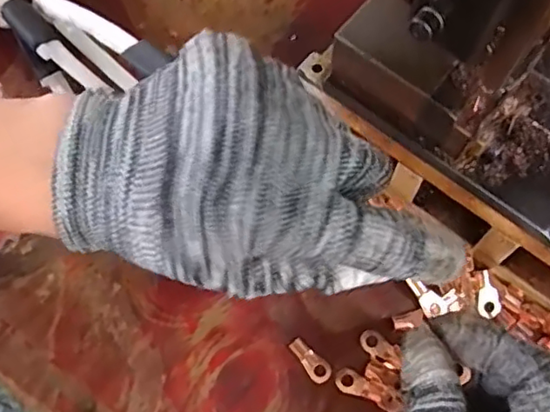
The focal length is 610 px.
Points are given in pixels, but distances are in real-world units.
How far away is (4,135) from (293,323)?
17.1cm

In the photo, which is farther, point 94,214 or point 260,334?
point 260,334

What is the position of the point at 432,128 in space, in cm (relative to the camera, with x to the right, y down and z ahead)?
(7.2, -3.6, 27.7)

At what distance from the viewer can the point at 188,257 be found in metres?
0.197

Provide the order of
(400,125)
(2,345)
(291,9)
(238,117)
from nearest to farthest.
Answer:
(238,117) → (400,125) → (2,345) → (291,9)

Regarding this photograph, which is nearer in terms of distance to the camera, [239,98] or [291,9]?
[239,98]

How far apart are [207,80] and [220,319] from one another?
0.162m

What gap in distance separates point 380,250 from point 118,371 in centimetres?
18.6

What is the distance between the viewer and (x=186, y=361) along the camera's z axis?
1.043 feet

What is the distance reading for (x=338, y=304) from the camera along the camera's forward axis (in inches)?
12.95

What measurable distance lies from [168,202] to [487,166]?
0.158 metres

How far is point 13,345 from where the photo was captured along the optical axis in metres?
0.320

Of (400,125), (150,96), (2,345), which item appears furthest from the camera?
(2,345)

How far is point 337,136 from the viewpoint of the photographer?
0.651 feet

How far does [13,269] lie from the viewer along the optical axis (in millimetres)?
339

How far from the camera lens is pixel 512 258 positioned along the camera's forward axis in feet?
1.060

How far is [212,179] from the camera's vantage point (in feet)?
0.602

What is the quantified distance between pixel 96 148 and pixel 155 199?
3.4cm

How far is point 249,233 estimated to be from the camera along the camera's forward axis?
18.1 cm

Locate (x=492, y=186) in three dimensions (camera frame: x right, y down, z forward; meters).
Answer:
(0.100, -0.009, 0.275)

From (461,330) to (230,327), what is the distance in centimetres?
13.4

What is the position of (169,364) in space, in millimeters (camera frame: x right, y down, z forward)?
(-54, 82, 317)

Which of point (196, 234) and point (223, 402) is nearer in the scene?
point (196, 234)
